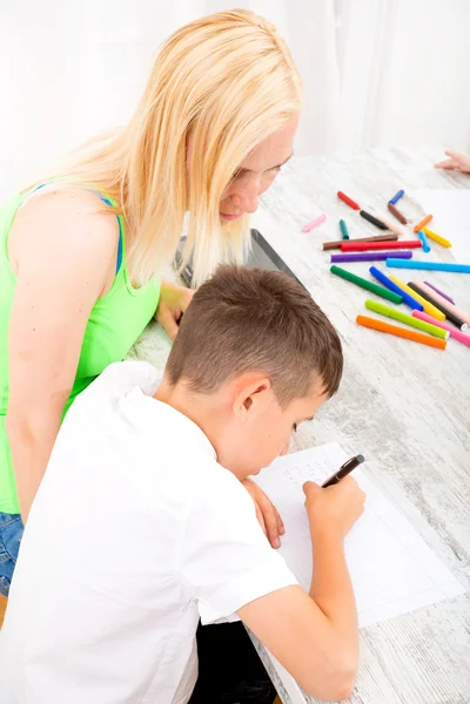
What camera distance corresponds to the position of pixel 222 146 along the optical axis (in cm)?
92

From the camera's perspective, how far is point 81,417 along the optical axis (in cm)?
81

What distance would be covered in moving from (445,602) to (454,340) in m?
0.50

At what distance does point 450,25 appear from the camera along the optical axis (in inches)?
95.3

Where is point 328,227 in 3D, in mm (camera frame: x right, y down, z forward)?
(182, -244, 1405)

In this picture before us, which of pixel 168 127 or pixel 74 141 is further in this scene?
pixel 74 141

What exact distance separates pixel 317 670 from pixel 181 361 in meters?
0.36

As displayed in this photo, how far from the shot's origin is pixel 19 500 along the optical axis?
1022mm

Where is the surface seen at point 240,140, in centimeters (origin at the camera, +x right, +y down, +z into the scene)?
(1, -27, 91)

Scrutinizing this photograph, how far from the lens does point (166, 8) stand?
79.0 inches

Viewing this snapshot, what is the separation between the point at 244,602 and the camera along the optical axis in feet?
2.25

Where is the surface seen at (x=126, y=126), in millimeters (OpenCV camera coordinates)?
(-156, -326, 1039)

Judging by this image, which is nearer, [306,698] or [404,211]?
[306,698]

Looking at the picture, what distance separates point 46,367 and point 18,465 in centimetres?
16

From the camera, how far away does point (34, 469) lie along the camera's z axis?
101 centimetres

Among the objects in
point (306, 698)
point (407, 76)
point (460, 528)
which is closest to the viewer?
point (306, 698)

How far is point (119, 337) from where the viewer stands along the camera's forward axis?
109 centimetres

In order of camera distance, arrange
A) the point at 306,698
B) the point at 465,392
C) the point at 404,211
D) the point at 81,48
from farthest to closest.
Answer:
the point at 81,48 > the point at 404,211 > the point at 465,392 > the point at 306,698

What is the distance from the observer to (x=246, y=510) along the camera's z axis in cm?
72

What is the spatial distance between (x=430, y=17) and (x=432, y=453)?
6.25ft

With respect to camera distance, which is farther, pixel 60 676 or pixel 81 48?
pixel 81 48

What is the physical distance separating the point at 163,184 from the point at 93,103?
1302mm

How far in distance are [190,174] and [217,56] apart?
0.15 meters
